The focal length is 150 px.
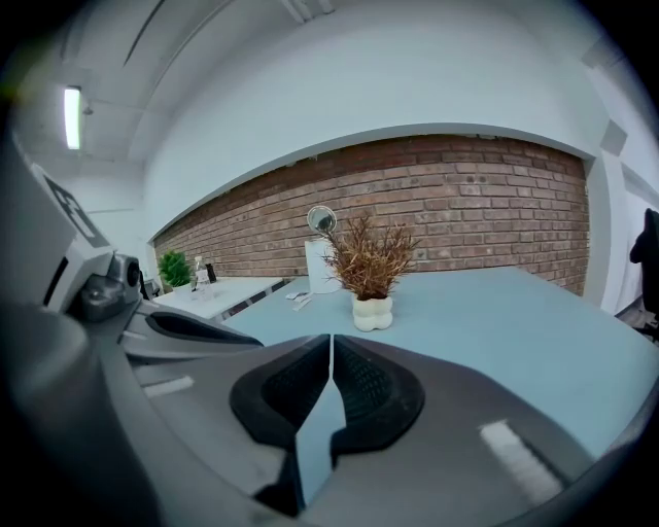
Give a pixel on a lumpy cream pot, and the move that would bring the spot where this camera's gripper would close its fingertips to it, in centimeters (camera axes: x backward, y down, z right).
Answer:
(373, 314), offset (-22.6, 7.1, 10.2)

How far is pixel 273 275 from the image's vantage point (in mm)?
1033

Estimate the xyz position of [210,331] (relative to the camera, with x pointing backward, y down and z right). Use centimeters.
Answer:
(-10.1, 5.9, -9.8)

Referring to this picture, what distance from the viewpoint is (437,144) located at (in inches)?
22.50

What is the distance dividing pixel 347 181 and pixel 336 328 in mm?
707

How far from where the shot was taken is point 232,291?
2.647 feet

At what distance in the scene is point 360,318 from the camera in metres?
0.342

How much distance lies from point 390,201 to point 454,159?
398mm

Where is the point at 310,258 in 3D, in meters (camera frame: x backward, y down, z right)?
(-0.625, -0.003, -0.084)

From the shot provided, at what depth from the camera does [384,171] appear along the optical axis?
69.1 cm

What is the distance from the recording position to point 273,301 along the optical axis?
59.5cm

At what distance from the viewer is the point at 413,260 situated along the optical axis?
719mm

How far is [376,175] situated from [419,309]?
2.119 feet

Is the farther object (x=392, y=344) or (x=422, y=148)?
(x=422, y=148)

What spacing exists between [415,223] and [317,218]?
1.539ft

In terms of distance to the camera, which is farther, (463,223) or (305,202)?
(305,202)

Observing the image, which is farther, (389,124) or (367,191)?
(367,191)

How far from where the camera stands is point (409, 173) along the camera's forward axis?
0.653 meters
